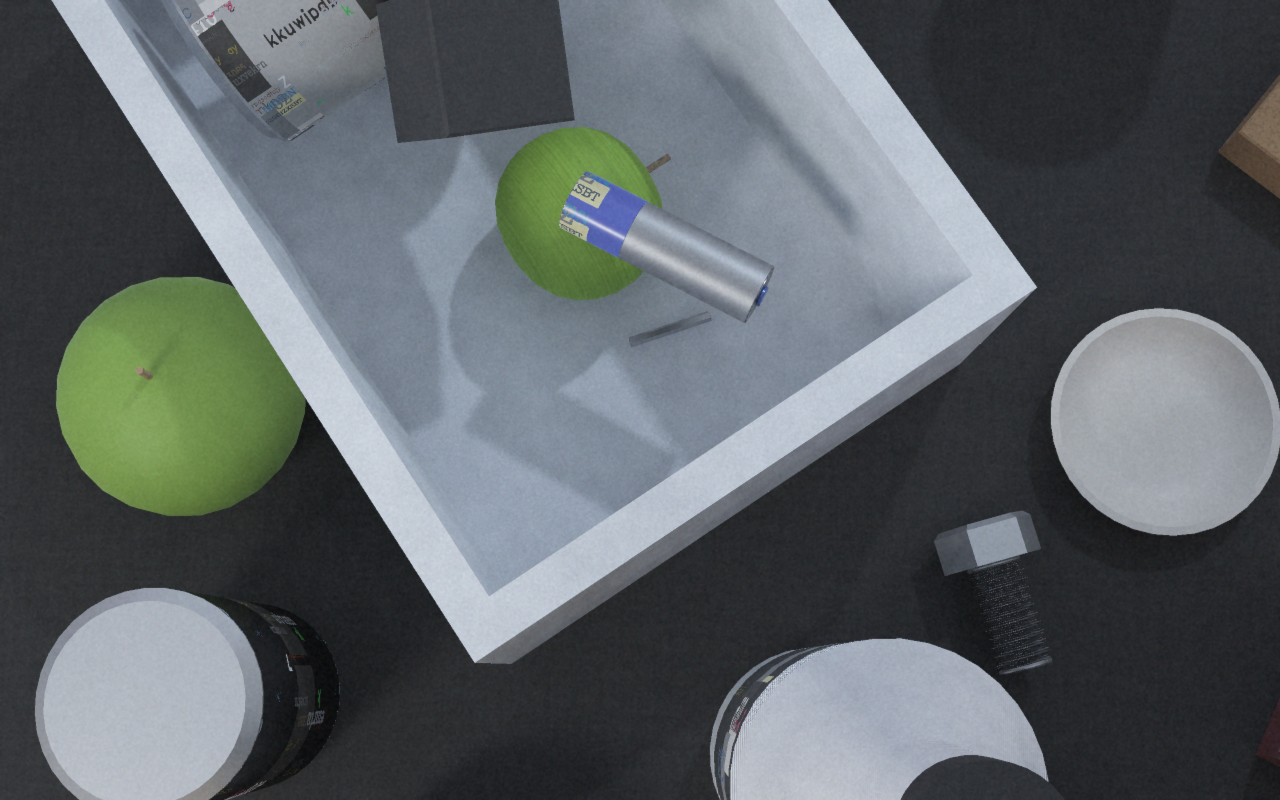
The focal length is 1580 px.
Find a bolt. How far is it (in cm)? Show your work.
Location: (999, 582)
Endpoints: (980, 521), (1026, 669)
Apparent span = sqrt((1026 - 980)**2 + (669 - 521)**2) = 155 px
True span ~ 5.4 cm
Distance from the camera = focal length * true span / apparent span = 1580 * 5.4 / 155 = 55.0 cm
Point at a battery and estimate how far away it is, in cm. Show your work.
Location: (666, 246)
Endpoints: (568, 196), (763, 296)
Apparent span = sqrt((763 - 568)**2 + (296 - 196)**2) = 219 px
True span ~ 7.1 cm
Distance from the camera = focal length * true span / apparent span = 1580 * 7.1 / 219 = 51.2 cm
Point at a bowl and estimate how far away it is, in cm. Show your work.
Location: (1165, 421)
Endpoints: (1165, 309), (1165, 534)
Apparent span = 534 - 309 = 225 px
True span ~ 8.2 cm
Distance from the camera = focal length * true span / apparent span = 1580 * 8.2 / 225 = 57.6 cm
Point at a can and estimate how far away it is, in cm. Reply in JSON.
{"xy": [183, 697], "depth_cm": 45.2}
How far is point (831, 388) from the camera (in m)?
0.47
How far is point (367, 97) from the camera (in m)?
0.61
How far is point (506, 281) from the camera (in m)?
0.59
